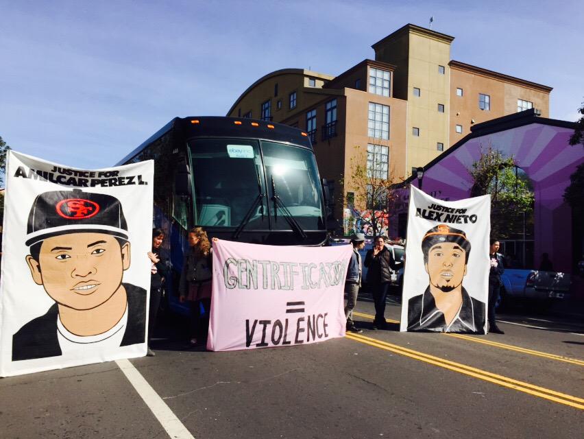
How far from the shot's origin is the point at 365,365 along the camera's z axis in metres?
6.61

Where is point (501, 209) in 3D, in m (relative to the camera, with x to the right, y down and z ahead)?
(8.69, -0.41, 20.53)

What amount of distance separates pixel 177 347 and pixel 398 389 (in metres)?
3.58

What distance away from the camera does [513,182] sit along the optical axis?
68.2 feet

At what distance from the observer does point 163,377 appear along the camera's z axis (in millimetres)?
5887

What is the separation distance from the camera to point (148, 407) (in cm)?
486

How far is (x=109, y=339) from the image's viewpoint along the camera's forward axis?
6504 millimetres

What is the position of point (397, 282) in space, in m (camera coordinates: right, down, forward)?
(3.72, 2.22, 17.47)

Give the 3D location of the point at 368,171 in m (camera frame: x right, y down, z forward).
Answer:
(5.05, -3.15, 32.69)

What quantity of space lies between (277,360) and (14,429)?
3.35 m

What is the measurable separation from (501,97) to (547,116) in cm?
583

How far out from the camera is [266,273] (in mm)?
7664

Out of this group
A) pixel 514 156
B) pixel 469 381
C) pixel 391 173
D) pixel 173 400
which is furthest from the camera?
pixel 391 173

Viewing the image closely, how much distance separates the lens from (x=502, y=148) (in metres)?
24.6

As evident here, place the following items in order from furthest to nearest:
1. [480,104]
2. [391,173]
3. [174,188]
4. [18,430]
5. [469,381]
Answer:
[480,104] → [391,173] → [174,188] → [469,381] → [18,430]

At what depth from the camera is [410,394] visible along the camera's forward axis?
539cm

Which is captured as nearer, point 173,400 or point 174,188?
point 173,400

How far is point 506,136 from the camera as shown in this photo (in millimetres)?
24500

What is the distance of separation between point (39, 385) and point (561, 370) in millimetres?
6623

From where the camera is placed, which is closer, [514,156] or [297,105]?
[514,156]

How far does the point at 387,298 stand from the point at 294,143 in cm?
916

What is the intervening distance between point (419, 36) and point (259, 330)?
35904 millimetres
